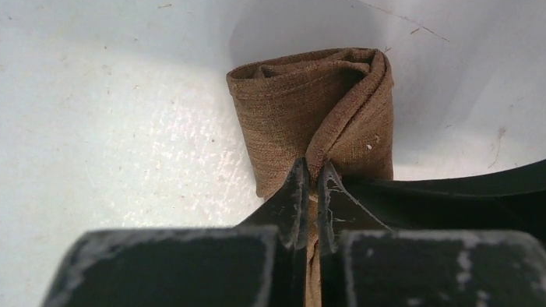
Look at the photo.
The distance from the fingertips to the cloth seen at (312,97) is 3.2 centimeters.
